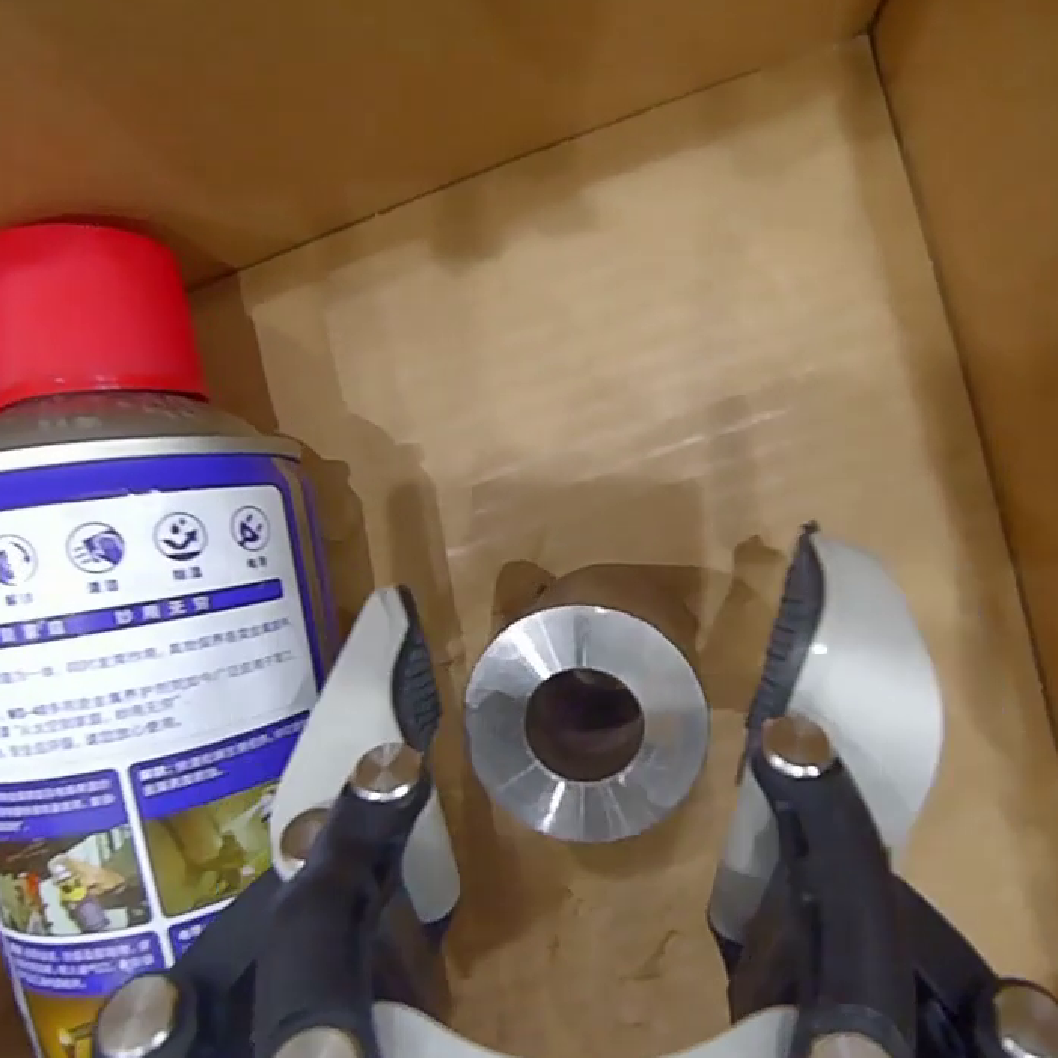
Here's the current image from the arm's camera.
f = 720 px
Operator: What is the distance between the camera and the single metal cylinder? Roughly is fine. Answer in a sentence.
Robot: It's about 4 in away.
Operator: teleop here, will the single metal cylinder fit between the pads at 4 in open?
Robot: yes
